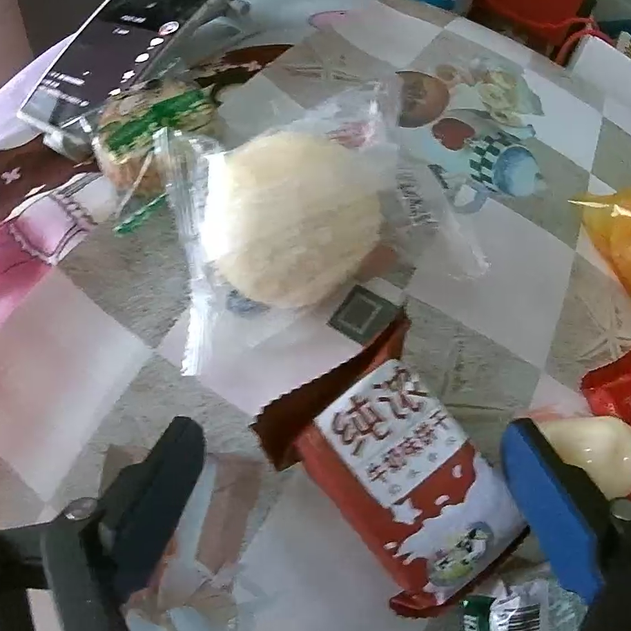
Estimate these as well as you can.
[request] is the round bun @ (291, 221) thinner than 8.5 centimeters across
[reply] yes
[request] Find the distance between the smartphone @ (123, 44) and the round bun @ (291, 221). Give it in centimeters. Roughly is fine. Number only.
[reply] 16
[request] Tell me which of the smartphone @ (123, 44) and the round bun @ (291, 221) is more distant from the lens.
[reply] smartphone
